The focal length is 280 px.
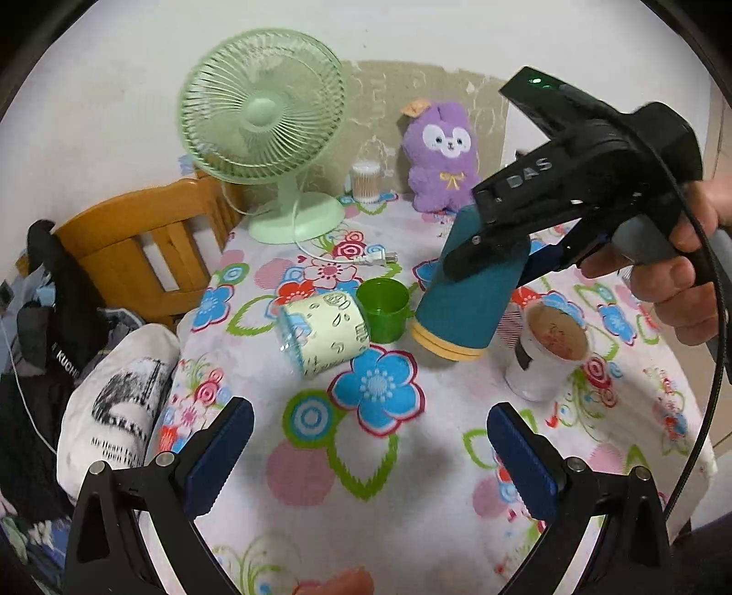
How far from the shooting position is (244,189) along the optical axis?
1.597 ft

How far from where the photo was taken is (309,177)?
1.649ft

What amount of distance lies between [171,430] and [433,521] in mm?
249

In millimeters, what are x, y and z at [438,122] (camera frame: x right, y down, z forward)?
(123, -347, 395)

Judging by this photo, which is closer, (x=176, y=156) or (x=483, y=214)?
(x=483, y=214)

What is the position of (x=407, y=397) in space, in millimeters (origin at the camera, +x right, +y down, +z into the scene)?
(35, 69, 243)

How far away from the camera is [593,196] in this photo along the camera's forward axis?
9.0 centimetres

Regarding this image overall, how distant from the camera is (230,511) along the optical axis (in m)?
0.168

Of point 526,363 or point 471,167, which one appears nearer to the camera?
point 526,363

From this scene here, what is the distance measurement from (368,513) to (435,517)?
51mm

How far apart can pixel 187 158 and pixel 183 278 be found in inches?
11.79

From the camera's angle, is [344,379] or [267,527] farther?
[344,379]

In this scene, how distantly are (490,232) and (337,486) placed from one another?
0.666 ft

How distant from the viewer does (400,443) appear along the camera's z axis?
21.5cm

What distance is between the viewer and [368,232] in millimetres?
433

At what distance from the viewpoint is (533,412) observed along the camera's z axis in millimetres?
224

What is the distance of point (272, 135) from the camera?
0.859ft
